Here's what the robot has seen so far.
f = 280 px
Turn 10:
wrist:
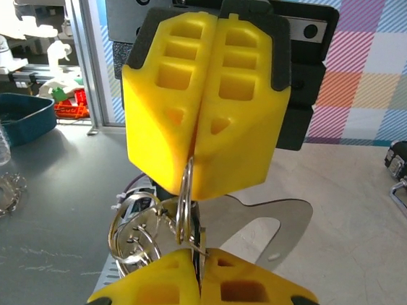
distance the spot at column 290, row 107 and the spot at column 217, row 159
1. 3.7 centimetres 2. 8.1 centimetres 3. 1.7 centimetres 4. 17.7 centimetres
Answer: 2.
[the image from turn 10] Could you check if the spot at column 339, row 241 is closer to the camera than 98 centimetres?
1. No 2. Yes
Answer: 2.
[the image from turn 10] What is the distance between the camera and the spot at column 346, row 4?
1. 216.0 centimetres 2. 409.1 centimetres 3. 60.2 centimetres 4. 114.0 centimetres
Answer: 3.
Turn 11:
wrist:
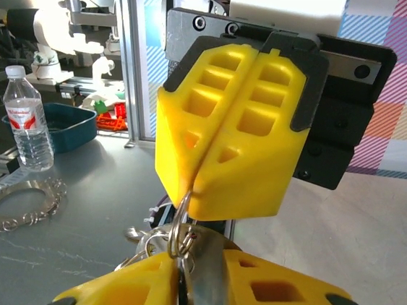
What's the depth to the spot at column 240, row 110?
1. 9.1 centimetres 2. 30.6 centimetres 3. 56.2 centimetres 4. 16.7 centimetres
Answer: 1.
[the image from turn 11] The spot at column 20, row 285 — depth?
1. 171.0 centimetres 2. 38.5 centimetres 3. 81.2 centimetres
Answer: 2.
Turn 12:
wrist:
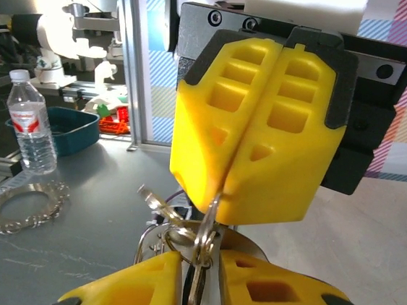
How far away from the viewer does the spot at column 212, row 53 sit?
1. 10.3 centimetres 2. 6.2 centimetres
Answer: 1.
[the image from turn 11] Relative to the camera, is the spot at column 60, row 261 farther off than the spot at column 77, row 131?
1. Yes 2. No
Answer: 2.
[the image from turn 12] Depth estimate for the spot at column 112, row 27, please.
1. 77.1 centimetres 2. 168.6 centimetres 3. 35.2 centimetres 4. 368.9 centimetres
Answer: 1.
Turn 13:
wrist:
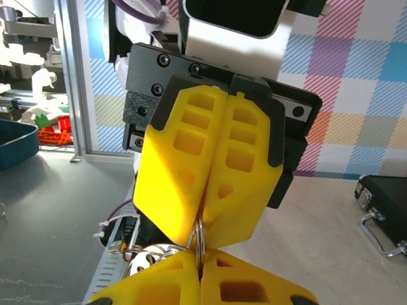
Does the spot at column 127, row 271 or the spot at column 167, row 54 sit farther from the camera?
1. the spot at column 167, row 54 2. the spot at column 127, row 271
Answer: 2.
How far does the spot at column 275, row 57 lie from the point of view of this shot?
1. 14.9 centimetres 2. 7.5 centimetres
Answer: 1.
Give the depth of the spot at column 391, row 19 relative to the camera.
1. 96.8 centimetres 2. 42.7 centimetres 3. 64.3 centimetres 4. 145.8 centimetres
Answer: 3.
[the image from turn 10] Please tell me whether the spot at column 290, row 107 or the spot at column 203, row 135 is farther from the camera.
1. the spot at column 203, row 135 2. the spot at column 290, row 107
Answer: 2.
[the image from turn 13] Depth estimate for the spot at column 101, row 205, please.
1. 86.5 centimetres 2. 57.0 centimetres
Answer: 2.
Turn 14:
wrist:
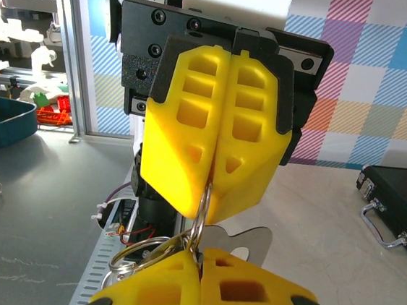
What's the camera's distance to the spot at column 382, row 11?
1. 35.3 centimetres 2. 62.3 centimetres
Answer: 2.
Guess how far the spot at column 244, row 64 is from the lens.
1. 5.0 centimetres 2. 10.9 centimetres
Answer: 2.
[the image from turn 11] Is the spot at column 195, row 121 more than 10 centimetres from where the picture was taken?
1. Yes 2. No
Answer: 2.
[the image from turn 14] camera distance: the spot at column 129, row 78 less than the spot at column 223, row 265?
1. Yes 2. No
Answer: 2.
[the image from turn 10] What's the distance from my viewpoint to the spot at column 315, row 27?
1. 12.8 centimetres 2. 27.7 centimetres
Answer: 1.
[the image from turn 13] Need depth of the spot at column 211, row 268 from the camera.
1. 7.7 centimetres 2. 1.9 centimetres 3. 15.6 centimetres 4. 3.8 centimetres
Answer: 1.
